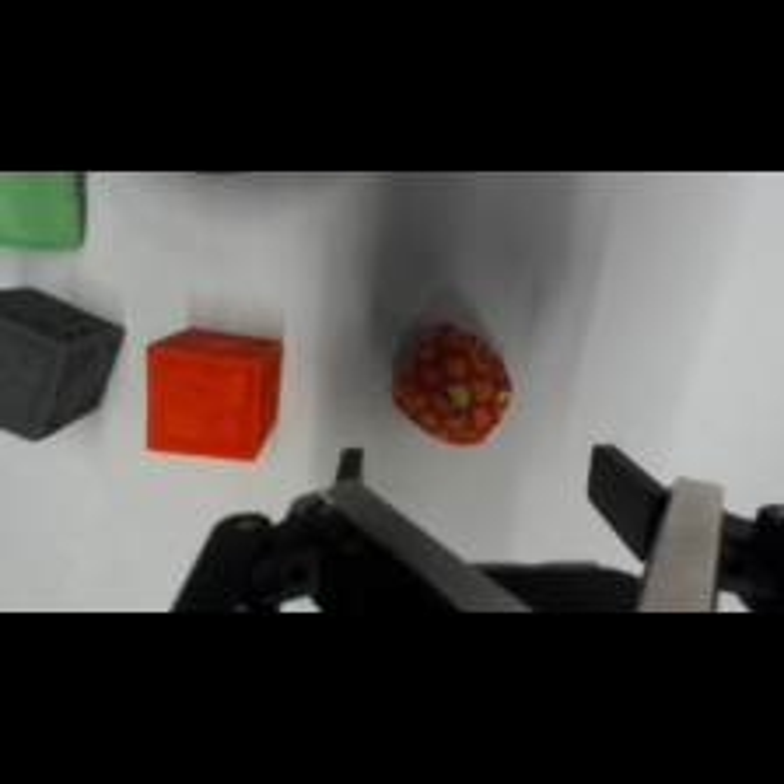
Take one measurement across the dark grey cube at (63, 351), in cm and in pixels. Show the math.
True span ≈ 6.5 cm
Edges: (63, 306), (63, 425)
Span in pixels = 425 - 306 = 119 px
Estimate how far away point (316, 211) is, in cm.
23.6
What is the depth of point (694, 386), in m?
0.277
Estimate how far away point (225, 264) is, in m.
0.241
